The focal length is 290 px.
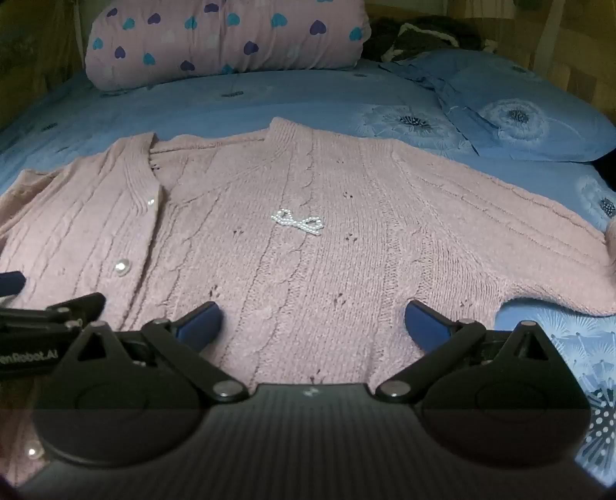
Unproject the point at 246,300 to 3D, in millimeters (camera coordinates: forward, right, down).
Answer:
(149, -36, 34)

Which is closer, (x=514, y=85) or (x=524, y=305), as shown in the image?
(x=524, y=305)

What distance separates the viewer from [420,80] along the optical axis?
2.077 feet

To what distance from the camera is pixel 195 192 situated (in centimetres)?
22.4

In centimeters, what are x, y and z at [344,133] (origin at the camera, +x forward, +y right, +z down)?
(32.8, 3.8, -12.7)

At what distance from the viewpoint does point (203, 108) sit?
44.4 centimetres

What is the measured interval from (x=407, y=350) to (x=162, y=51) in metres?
0.874

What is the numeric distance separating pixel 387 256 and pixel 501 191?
0.165 meters

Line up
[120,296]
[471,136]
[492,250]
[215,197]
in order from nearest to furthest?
[120,296]
[492,250]
[215,197]
[471,136]

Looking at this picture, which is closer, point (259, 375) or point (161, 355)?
point (161, 355)

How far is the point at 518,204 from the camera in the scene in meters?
0.223

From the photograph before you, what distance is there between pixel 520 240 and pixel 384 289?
135 millimetres

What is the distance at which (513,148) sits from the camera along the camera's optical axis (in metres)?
0.308

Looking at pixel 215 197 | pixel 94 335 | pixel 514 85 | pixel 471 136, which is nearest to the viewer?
pixel 94 335

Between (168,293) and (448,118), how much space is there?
0.467 meters

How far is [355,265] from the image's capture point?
0.166 meters

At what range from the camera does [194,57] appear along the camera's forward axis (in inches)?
24.60

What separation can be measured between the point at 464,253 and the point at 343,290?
0.283ft

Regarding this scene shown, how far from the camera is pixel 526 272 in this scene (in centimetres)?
15.6

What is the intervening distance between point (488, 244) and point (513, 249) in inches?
1.01

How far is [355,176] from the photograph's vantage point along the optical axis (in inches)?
9.49

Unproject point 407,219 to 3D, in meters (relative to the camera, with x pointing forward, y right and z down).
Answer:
(0.196, 0.067, -0.014)

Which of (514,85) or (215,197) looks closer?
(215,197)
